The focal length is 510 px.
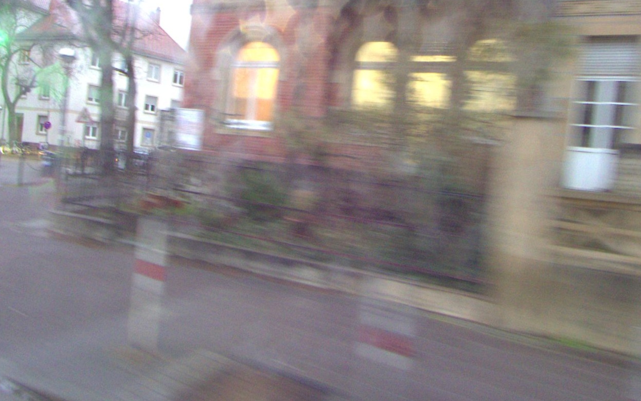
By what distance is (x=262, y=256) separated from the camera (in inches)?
242

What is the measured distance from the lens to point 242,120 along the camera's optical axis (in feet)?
43.7

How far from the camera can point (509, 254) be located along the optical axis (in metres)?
5.03

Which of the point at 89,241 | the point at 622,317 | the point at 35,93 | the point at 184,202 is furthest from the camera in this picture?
the point at 35,93

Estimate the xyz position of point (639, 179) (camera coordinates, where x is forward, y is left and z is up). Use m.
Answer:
(8.10, -4.89, 0.32)

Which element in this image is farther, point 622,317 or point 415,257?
point 415,257

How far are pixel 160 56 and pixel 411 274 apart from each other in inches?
1829

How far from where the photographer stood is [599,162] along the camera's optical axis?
10.3m

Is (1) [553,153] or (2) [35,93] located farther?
(2) [35,93]

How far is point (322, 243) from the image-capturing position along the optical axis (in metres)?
7.14

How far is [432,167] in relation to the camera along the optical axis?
5.63 meters

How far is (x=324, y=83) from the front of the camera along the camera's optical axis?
12.1 meters

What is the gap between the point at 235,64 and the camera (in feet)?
43.9

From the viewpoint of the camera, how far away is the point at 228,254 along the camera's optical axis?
6341 millimetres

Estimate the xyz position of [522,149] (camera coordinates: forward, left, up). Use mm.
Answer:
(4985, -1933, 470)

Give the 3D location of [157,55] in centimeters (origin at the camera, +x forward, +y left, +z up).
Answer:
(4662, 1555, 1319)

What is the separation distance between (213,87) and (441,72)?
8.70m

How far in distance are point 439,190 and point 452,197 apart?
0.16 metres

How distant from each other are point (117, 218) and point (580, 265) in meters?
5.90

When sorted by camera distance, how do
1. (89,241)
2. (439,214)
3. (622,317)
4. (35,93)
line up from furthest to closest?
1. (35,93)
2. (89,241)
3. (439,214)
4. (622,317)

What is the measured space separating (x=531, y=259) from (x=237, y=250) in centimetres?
332

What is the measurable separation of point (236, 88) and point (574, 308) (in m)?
10.8

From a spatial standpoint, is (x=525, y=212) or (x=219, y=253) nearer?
(x=525, y=212)
